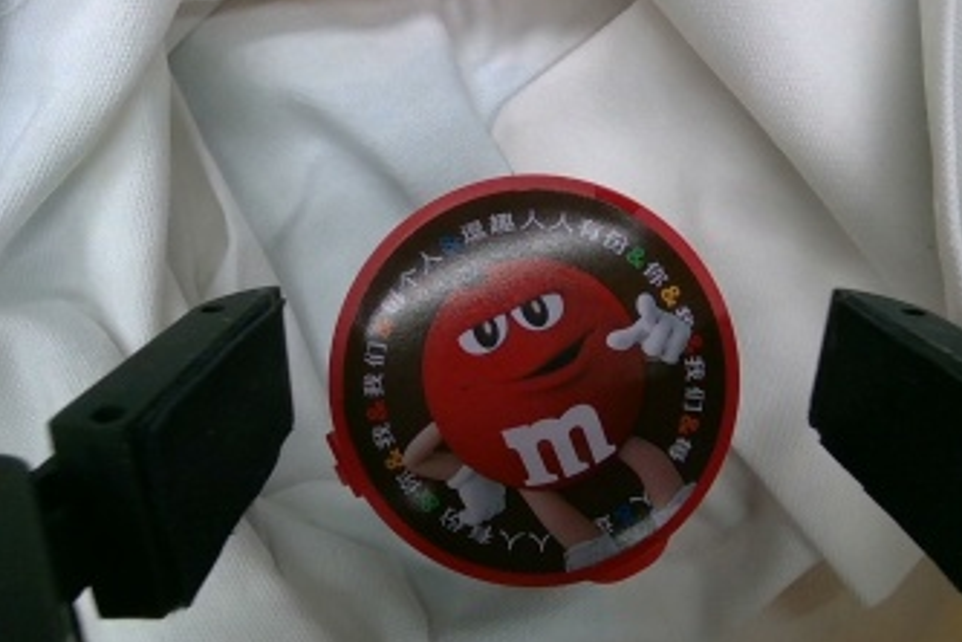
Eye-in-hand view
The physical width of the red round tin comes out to 6.2 cm.
